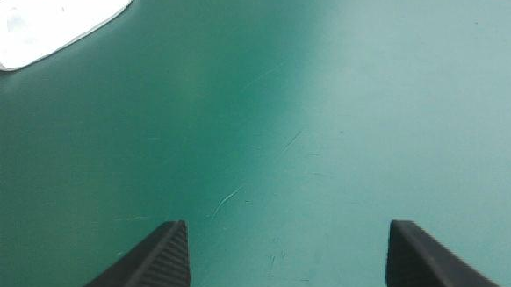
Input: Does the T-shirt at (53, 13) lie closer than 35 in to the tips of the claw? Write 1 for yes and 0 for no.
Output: 1
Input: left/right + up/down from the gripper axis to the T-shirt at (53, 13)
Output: left 9.4 in; up 1.3 in
